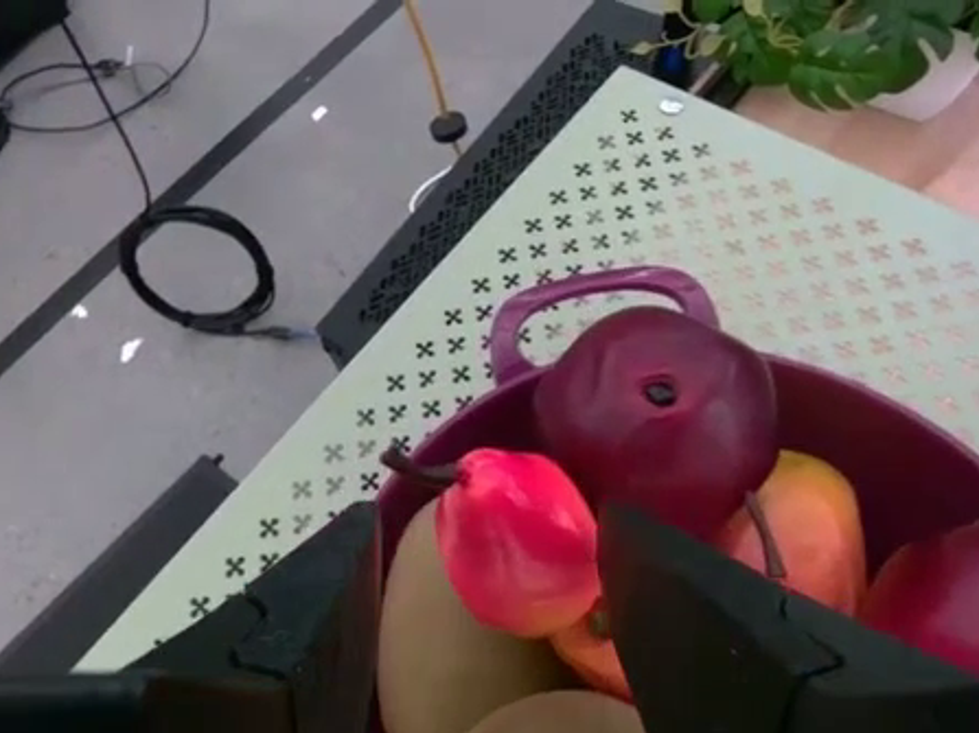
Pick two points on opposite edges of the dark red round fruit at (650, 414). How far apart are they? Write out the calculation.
Real span ≈ 4.1 cm
Endpoints: (552, 366), (766, 472)
Span in the image = √((766 - 552)² + (472 - 366)²) = 239 px
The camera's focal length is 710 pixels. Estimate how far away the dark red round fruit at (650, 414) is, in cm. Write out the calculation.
Depth = focal length · real span / span in the image = 710 · 4.1 / 239 = 12.2 cm
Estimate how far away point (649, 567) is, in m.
0.085
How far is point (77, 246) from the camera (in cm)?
164.4
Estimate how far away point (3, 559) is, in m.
1.330
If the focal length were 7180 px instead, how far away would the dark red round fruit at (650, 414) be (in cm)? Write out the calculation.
Depth = focal length · real span / span in the image = 7180 · 4.1 / 239 = 123.2 cm
